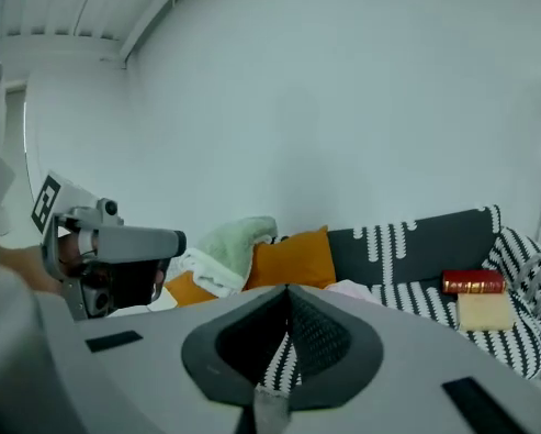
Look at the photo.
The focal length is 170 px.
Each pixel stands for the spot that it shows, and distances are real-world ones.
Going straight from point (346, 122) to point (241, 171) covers 25.4 in.
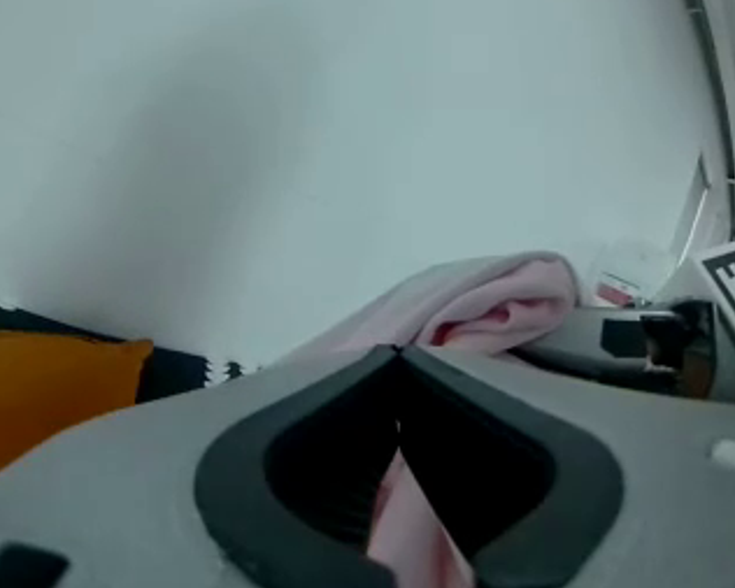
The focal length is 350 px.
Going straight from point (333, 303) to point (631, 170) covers 57.2 in.
